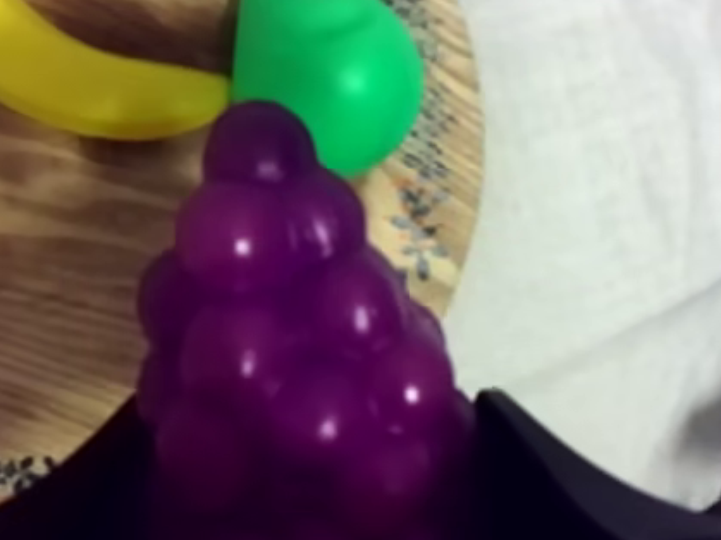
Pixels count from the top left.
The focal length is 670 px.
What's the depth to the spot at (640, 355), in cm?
33.9 centimeters
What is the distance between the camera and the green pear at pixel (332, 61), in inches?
7.9 inches
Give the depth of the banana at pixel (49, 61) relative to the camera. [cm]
20.1 centimeters
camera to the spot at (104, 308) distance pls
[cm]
26.0 centimeters
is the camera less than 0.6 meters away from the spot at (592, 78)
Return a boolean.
true
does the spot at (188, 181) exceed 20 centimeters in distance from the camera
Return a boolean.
true
